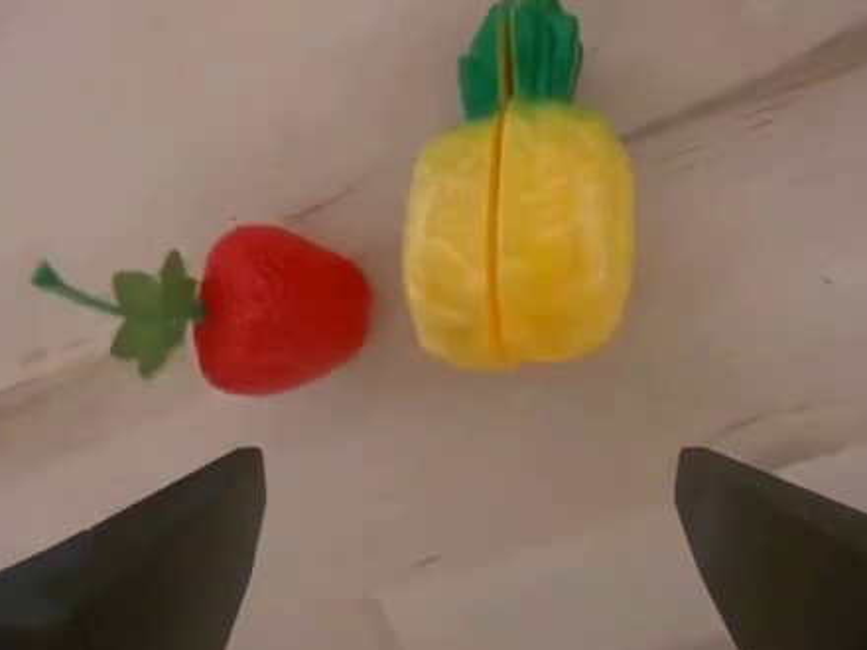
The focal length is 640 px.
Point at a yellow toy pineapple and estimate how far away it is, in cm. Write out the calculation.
Pixel: (519, 235)
Edges: (414, 184), (631, 184)
Span in pixels = 631 - 414 = 217 px
Physical span ≈ 4.2 cm
Depth = focal length × physical span / span in pixels = 640 × 4.2 / 217 = 12.4 cm
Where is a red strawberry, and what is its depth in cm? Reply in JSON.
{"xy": [278, 306], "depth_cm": 14.1}
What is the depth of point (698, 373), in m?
0.16
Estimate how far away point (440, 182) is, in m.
0.12
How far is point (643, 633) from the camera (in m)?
0.18
